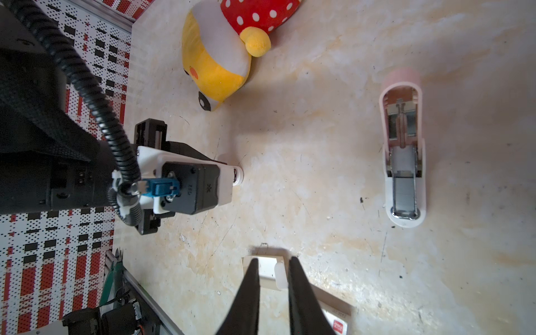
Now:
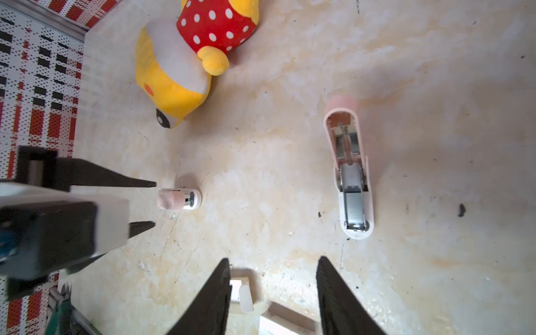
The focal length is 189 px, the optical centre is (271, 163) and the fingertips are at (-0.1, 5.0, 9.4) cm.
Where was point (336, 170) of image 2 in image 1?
[386, 153]
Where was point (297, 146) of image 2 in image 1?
[339, 128]
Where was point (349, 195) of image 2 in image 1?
[399, 181]
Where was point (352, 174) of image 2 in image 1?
[404, 157]
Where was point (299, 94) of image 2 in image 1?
[344, 74]
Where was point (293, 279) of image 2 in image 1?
[329, 262]
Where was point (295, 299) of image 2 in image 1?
[330, 282]
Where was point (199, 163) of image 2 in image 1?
[237, 145]
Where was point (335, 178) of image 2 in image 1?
[384, 162]
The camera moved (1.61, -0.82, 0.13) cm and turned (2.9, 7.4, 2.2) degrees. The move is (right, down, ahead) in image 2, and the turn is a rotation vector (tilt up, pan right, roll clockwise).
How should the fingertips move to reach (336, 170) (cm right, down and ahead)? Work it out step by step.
In image 1: (386, 153)
Lens distortion: small
With the camera's turn undone = (386, 153) rotated by (-2.9, -7.4, -2.2) degrees = (354, 159)
Parallax in x = 354 - 336 = 18 px
Pixels from centre = 354 - 271 = 83 px
Depth = (focal length × move right - pixels from centre × move ahead) / parallax = (189 × 1.61 - 83 × 0.13) / 18 = (304.29 - 10.79) / 18 = 293.5 / 18 = 16.3 cm
Right of the camera = (x - centre x) × depth / focal length = (336 - 271) × 16.3 / 189 = 5.6 cm
Down from the camera = (y - centre y) × depth / focal length = (170 - 163) × 16.3 / 189 = 0.6 cm
From the fingertips = (right, down, depth) - fingertips = (5.6, 0.6, 16.3) - (-0.1, 5.0, 9.4) = (5.7, -4.4, 6.9) cm
Between the fingers? no
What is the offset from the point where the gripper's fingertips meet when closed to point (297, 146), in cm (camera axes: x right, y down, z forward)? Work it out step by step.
In image 1: (339, 128)
Lens distortion: small
With the camera's turn undone = (339, 128) rotated by (-2.9, -7.4, -2.2) degrees = (311, 137)
Parallax in x = 311 - 297 = 14 px
Pixels from centre = 311 - 271 = 40 px
Depth = (focal length × move right - pixels from centre × move ahead) / parallax = (189 × 1.61 - 40 × 0.13) / 14 = (304.29 - 5.2) / 14 = 299.09 / 14 = 21.4 cm
Right of the camera = (x - centre x) × depth / focal length = (297 - 271) × 21.4 / 189 = 2.9 cm
Down from the camera = (y - centre y) × depth / focal length = (146 - 163) × 21.4 / 189 = -1.9 cm
From the fingertips = (right, down, depth) - fingertips = (2.9, -1.9, 21.4) - (-0.1, 5.0, 9.4) = (3.0, -6.9, 12.0) cm
Between the fingers? no
